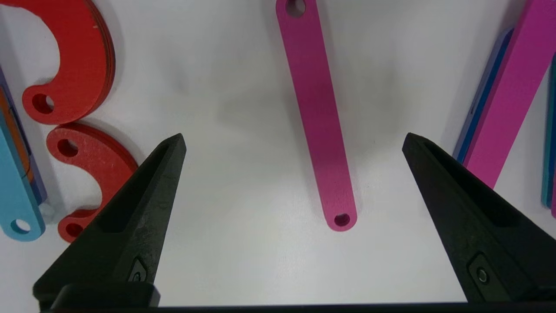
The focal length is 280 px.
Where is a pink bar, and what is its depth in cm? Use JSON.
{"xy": [319, 117], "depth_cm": 13.8}
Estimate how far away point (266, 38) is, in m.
0.130
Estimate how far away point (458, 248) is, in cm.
8.6
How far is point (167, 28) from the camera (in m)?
0.127
